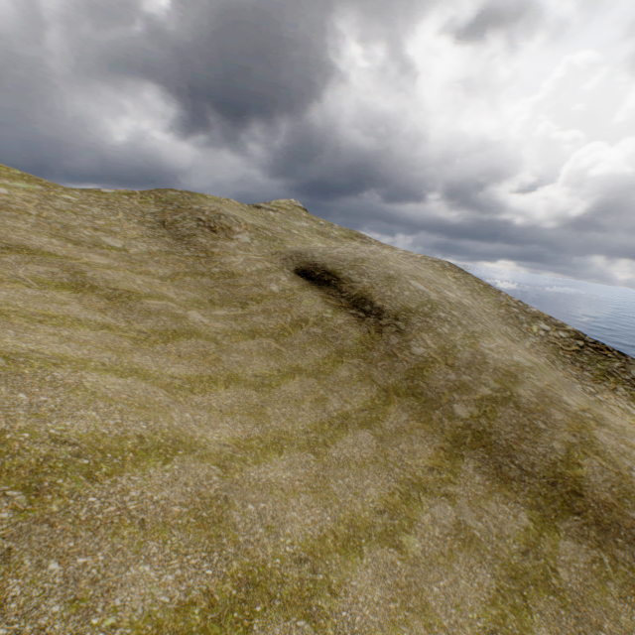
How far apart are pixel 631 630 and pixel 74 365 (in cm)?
1482

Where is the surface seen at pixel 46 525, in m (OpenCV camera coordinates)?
(-3.70, 2.84, 4.33)

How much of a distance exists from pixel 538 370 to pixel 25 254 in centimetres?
2500

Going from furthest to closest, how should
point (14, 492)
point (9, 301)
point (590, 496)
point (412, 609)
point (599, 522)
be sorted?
point (590, 496) > point (599, 522) > point (9, 301) > point (412, 609) > point (14, 492)

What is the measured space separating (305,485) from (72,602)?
16.7 feet

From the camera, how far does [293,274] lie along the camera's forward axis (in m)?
22.3

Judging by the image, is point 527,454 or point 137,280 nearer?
point 527,454

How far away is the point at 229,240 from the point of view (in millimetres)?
25672

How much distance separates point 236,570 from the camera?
5.37 m

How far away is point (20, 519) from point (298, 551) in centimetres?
458

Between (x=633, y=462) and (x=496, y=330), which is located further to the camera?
(x=496, y=330)

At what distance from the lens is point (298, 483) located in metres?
8.08

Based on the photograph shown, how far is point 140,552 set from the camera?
4.80m

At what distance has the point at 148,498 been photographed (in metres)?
5.50

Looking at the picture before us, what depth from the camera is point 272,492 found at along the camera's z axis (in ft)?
23.7

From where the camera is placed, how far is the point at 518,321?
102 feet

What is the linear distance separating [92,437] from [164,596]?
2.97 m

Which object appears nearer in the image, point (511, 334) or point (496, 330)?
point (496, 330)

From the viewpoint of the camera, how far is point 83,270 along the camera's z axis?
13.5 meters

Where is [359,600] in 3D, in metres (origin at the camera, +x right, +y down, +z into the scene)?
(0.81, 5.43, 6.09)

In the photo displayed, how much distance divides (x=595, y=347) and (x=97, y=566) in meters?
39.0

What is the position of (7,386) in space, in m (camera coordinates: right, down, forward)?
(-5.61, 1.25, 5.74)

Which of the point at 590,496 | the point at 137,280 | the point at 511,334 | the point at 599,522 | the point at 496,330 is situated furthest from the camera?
the point at 511,334
